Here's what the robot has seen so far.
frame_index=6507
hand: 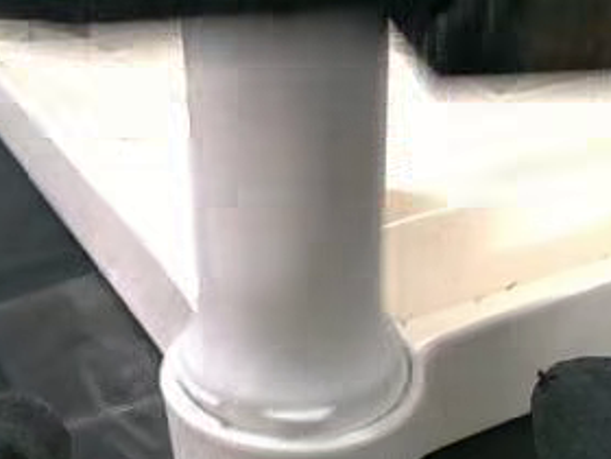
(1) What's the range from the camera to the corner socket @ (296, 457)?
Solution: 18.4 centimeters
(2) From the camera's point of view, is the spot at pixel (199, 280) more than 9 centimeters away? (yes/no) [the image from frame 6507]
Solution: yes
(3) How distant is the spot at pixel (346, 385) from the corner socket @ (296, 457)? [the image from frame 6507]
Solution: 1.9 centimeters
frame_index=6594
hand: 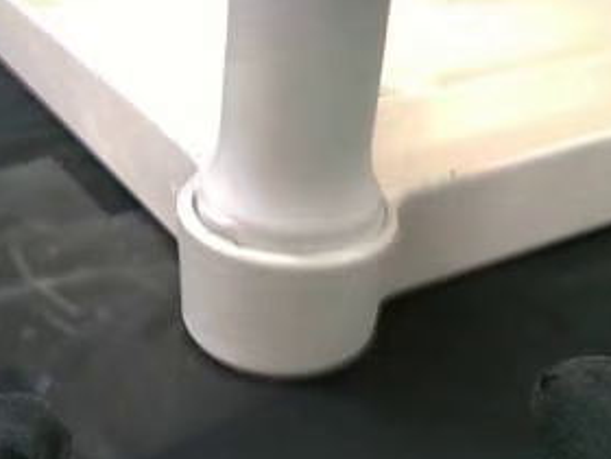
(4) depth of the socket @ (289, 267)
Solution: 19.7 centimeters
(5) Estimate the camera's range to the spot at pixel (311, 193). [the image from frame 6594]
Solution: 19.6 centimeters
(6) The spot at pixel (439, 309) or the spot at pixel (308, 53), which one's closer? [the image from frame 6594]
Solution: the spot at pixel (308, 53)
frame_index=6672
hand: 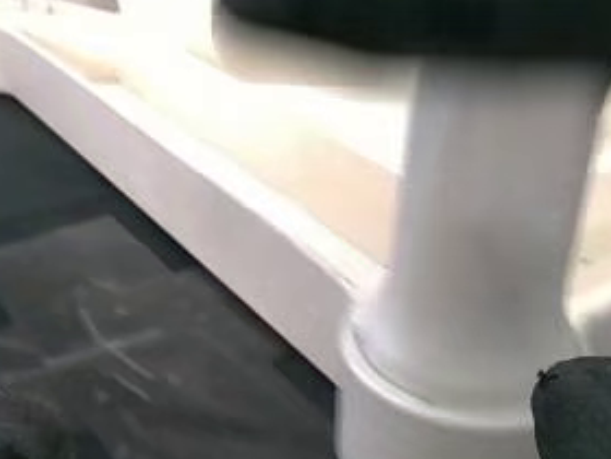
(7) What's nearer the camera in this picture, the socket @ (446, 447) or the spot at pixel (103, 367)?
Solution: the socket @ (446, 447)
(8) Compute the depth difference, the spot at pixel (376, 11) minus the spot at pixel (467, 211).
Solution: -4.8 centimeters
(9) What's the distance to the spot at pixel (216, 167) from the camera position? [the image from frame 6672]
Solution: 29.0 centimeters
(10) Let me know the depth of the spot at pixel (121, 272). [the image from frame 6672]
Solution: 32.0 centimeters
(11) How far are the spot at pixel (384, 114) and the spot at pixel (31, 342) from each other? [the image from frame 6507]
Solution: 17.7 centimeters
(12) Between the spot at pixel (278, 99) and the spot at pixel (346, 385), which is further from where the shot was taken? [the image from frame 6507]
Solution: the spot at pixel (346, 385)
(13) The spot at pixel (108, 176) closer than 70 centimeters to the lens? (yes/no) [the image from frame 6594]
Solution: yes
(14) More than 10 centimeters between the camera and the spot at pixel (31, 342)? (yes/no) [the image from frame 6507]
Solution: yes
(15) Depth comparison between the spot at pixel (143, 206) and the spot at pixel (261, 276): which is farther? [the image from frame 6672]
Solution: the spot at pixel (143, 206)
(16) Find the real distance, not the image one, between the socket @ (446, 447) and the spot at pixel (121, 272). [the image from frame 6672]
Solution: 16.1 centimeters
